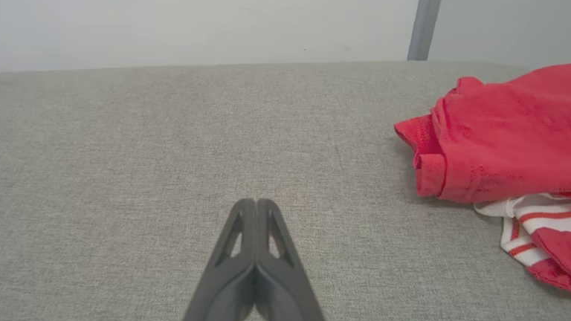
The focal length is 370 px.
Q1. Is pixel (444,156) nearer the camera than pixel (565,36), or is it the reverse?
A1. Pixel (444,156)

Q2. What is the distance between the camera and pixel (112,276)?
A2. Approx. 18.9 cm

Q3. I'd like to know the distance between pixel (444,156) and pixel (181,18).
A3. Approx. 47.3 cm

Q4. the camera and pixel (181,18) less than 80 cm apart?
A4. Yep

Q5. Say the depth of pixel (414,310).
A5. Approx. 18.3 cm

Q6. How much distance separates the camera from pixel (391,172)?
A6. Approx. 25.5 cm

